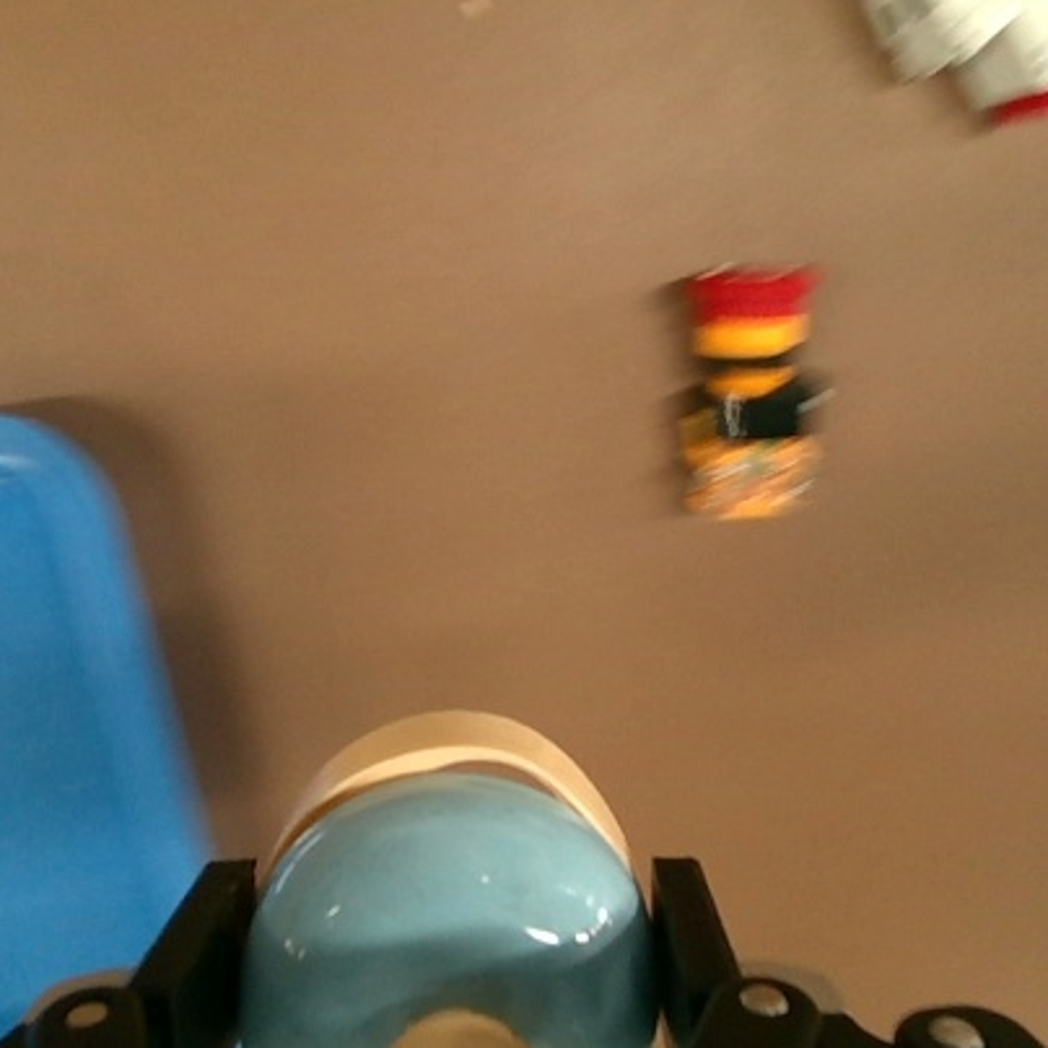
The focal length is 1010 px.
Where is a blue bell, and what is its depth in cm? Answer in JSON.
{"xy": [447, 968], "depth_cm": 11.9}
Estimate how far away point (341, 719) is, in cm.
35.5
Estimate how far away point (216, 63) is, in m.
0.297
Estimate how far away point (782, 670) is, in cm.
37.2
